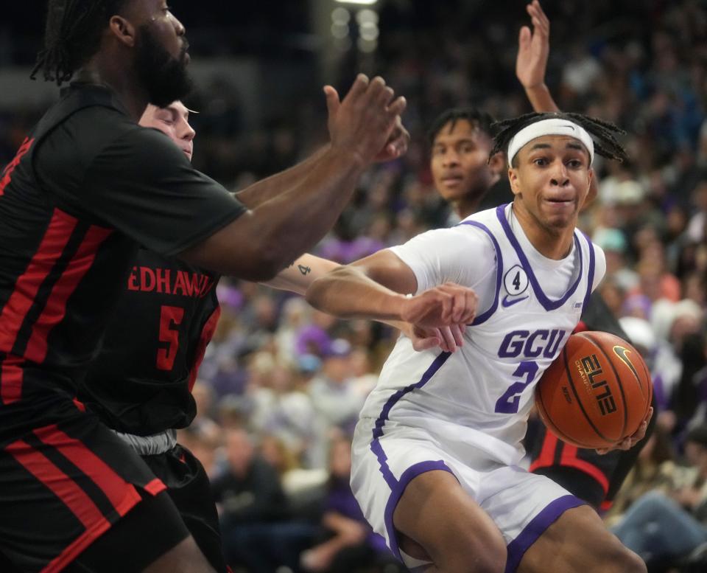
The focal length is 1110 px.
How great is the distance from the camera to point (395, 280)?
3.91 m

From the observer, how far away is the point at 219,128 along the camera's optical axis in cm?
1861

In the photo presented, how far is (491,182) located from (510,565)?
7.29 ft

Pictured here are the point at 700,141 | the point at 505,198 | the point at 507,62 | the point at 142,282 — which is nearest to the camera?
the point at 142,282

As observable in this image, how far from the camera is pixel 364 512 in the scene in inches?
172

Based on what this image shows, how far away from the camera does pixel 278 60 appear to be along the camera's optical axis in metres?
19.9

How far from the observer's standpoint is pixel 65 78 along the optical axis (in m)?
3.17

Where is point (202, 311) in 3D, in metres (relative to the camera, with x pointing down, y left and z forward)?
(0.09, 0.56, 4.14)

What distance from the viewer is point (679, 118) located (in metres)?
11.8

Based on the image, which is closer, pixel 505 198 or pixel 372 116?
pixel 372 116

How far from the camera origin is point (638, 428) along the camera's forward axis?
4426 millimetres

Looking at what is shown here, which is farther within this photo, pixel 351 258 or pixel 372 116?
pixel 351 258

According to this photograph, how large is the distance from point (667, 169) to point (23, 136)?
34.0 ft

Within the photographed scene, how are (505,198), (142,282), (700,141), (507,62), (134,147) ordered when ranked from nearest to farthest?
(134,147)
(142,282)
(505,198)
(700,141)
(507,62)

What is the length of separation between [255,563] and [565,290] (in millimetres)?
5085

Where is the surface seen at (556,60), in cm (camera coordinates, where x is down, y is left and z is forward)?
(-297, -266, 1459)

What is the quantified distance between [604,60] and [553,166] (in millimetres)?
9804

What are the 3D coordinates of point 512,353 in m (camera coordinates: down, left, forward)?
(0.26, -0.61, 4.26)

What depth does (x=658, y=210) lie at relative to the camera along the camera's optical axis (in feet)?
36.0

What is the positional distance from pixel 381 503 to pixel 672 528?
3039 mm

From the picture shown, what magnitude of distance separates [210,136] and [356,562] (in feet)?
37.3

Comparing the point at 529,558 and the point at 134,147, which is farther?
the point at 529,558

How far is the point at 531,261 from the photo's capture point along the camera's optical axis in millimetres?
4332
